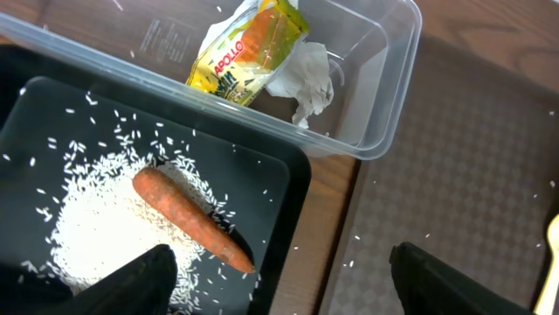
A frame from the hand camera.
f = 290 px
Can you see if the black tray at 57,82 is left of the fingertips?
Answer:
yes
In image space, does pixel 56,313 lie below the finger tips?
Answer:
yes
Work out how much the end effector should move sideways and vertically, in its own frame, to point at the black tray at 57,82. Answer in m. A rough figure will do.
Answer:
0.20 left, 0.02 up
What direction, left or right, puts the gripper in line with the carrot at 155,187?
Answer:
left
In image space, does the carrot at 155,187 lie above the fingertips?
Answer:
yes
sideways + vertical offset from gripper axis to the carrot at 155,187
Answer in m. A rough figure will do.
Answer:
0.10 left, 0.05 down
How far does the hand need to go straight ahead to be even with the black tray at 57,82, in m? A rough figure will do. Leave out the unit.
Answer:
0.18
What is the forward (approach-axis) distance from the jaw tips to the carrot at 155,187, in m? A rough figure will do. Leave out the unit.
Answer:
0.12
